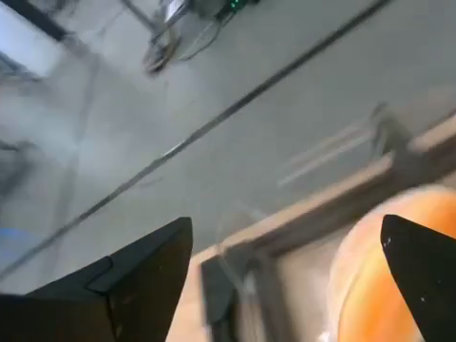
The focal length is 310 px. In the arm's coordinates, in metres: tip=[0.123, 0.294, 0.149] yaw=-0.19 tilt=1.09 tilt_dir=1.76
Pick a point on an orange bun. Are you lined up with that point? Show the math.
Orange bun: at (370, 314)
Where the gripper would land if lowered vertically: (381, 289)
Gap right in the picture ≈ -0.011 m
Gap up in the picture ≈ -0.012 m
Picture right, in the arm's axes = (cos(yaw), sin(yaw)) = (cos(-0.19), sin(-0.19)) = (0.982, -0.189)
Picture up, in the arm's axes = (-sin(yaw), cos(yaw)) = (0.189, 0.982)
Move = gap right * picture right + gap up * picture up = -0.011 * (0.982, -0.189) + (-0.012) * (0.189, 0.982) = (-0.013, -0.010) m
New position = tip + move = (0.123, 0.294) + (-0.013, -0.010) = (0.110, 0.284) m
Length of the move = sqrt((-0.013)^2 + (-0.010)^2) = 0.016 m
Lined up (within 0.02 m)? 0.016 < 0.02, so yes
